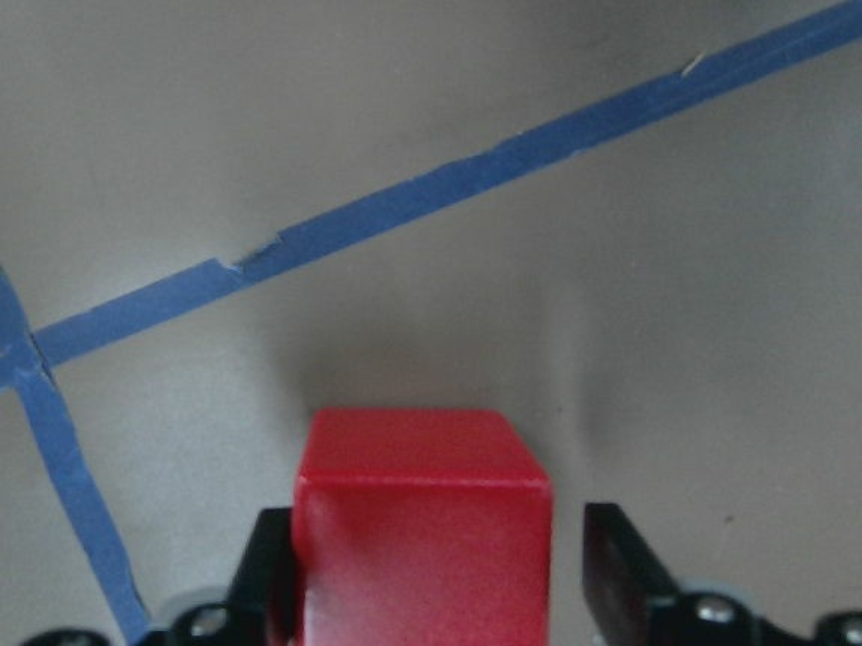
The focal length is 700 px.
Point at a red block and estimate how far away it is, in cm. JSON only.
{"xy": [424, 504], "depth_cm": 12.9}
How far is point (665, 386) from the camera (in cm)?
18.0
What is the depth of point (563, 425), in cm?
18.0
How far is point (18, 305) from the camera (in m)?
0.173
